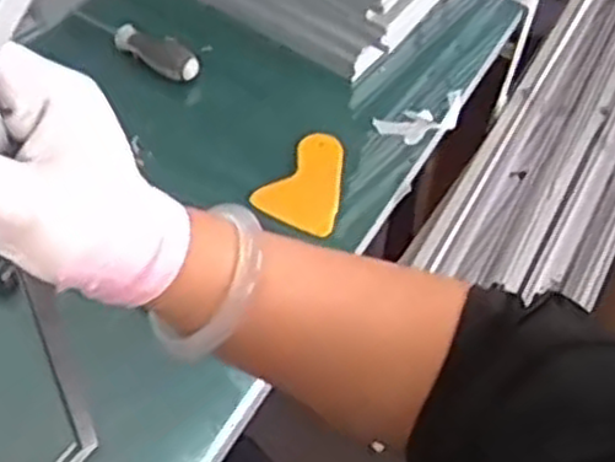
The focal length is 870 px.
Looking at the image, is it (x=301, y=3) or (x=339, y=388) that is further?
(x=301, y=3)

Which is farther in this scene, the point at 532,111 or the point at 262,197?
the point at 532,111

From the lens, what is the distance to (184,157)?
0.986 m

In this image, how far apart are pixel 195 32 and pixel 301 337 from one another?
561mm

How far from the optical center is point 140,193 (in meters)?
0.375

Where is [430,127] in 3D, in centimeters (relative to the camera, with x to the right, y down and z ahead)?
(10.9, -9.3, 77.1)

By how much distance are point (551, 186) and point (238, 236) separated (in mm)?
659

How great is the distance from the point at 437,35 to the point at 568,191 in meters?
0.249

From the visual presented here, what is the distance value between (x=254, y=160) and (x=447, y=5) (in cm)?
26.0

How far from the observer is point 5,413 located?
718 mm

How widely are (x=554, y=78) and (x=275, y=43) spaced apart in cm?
38.8

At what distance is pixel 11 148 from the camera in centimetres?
34.0

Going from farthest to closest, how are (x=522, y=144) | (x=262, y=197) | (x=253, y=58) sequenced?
(x=522, y=144), (x=253, y=58), (x=262, y=197)

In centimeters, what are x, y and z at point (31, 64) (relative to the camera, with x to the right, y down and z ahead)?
(-10.5, -6.4, 32.8)

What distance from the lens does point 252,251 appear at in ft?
1.332

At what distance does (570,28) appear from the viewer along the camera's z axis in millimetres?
1134

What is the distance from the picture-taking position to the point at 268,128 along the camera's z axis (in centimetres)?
91.0

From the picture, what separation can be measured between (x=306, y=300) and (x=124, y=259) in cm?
9.1

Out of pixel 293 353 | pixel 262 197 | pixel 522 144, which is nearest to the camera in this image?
pixel 293 353

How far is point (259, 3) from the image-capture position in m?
0.816

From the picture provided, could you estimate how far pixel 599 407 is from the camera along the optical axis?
342 mm

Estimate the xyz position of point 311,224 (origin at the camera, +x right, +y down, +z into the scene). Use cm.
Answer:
(0.3, -0.6, 69.9)

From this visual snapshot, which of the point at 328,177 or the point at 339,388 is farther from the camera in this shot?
the point at 328,177
